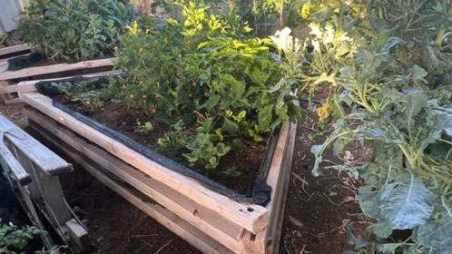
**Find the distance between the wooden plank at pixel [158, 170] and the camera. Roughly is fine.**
1.8 meters

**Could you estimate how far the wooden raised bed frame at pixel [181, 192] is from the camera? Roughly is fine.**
1.7 meters

